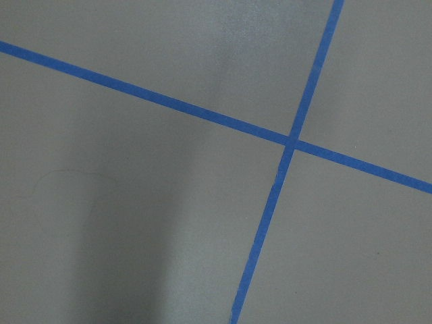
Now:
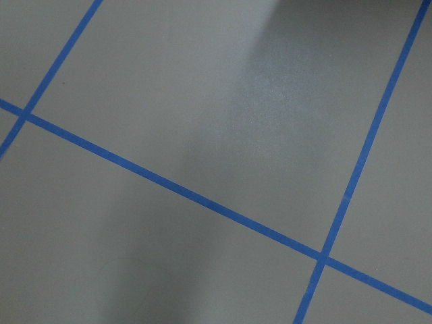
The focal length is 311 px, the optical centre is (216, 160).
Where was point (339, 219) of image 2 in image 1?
[309, 94]
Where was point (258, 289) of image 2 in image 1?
[220, 185]
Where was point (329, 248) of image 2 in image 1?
[298, 129]
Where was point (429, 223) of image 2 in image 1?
[417, 87]
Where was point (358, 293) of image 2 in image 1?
[335, 176]
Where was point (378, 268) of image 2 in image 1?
[357, 146]
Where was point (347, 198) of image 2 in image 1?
[318, 67]
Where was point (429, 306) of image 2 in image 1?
[416, 180]
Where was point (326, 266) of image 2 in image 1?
[296, 150]
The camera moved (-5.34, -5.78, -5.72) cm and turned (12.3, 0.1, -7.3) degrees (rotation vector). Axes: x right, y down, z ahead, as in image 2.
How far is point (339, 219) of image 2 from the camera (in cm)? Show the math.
Same point in image 1: (309, 94)
Lens distortion: small
With the camera's turn undone = (309, 94) rotated by (-12.3, -0.1, 7.3) degrees = (310, 174)
Parallax in y = 174 − 219 = -45 px
Pixels from centre = 174 − 160 = 14 px
Depth = (focal length × move down − pixels from centre × move ahead) / parallax = (311 × (-5.78) − 14 × (-5.72)) / (-45) = (-1797.58 − (-80.08)) / (-45) = -1717.5 / (-45) = 38.2 cm
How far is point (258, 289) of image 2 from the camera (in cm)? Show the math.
Same point in image 1: (220, 185)
Lens distortion: small
With the camera's turn undone = (220, 185) rotated by (-12.3, -0.1, 7.3) degrees = (212, 255)
Parallax in x = 212 − 258 = -46 px
Pixels from centre = 212 − 216 = -4 px
Depth = (focal length × move right − pixels from centre × move ahead) / parallax = (311 × (-5.34) − (-4) × (-5.72)) / (-46) = (-1660.74 − 22.88) / (-46) = -1683.62 / (-46) = 36.6 cm
